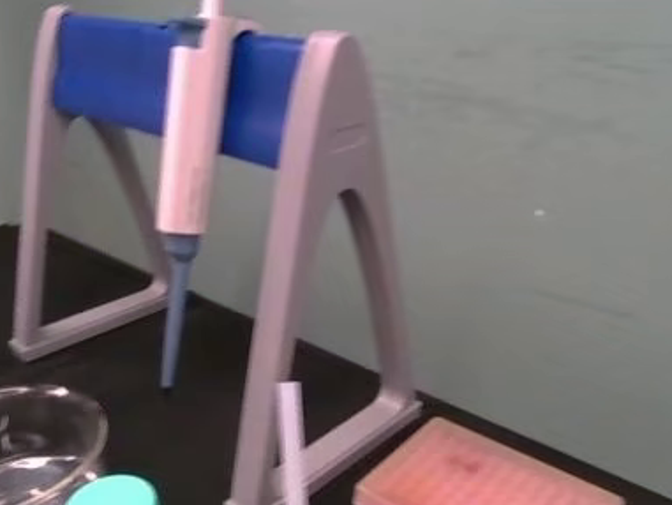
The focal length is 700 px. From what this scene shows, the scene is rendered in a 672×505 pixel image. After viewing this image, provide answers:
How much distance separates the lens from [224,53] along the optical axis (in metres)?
0.381

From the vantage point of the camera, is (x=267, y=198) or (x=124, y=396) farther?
(x=267, y=198)

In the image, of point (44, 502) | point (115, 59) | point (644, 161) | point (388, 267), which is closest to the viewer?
point (44, 502)

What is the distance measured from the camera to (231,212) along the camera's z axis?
1.018 m

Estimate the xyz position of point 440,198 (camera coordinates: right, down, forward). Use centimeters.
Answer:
(11.8, -6.0, 80.1)

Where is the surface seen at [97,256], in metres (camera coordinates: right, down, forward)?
(-0.268, 0.005, 0.774)

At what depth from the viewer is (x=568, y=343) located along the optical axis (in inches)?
29.72

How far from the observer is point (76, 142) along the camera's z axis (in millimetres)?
1270

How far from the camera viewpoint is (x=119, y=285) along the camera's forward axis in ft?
2.340

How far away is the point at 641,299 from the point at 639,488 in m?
0.294

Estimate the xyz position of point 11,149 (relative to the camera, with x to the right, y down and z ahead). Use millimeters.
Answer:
(-665, -211, 1412)

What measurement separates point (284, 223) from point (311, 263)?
27mm

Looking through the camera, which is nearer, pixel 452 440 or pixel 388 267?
pixel 452 440

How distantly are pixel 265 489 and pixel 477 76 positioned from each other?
497mm

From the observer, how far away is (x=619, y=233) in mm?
685

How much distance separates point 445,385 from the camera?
34.75 inches

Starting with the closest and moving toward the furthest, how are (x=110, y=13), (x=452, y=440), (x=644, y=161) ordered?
(x=452, y=440) → (x=644, y=161) → (x=110, y=13)

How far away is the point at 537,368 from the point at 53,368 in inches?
20.33

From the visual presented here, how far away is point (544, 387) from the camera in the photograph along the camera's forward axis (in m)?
0.791

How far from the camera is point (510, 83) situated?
709 mm

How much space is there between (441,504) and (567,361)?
456mm

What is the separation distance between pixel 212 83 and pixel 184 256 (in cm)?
9.9

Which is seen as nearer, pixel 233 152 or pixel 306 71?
pixel 306 71
